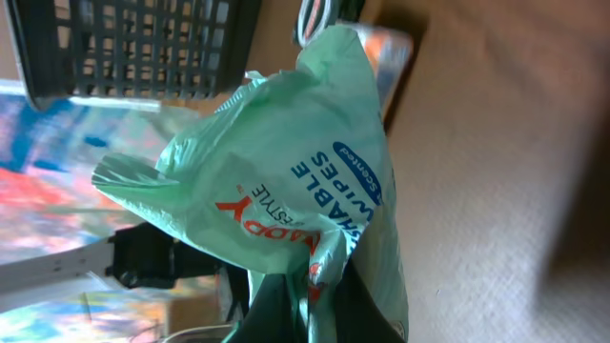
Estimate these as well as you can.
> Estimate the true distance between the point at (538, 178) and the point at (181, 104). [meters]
Best guess: 0.929 m.
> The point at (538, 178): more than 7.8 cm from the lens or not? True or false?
True.
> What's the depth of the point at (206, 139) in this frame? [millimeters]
That's 88 mm.
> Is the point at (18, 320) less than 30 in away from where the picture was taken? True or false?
False.
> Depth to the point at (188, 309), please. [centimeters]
152.1 cm.
